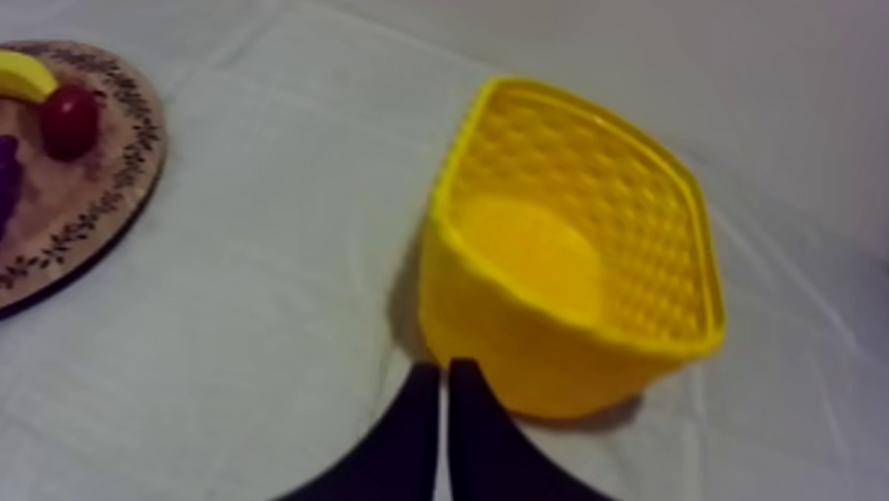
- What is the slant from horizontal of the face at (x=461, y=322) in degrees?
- approx. 81 degrees
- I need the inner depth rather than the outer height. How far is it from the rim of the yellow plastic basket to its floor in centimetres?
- approx. 10.8 cm
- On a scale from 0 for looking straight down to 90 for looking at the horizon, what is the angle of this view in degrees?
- approx. 46 degrees
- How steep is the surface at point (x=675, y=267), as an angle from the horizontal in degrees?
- approx. 79 degrees
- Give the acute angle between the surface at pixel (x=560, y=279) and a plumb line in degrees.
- approx. 90 degrees
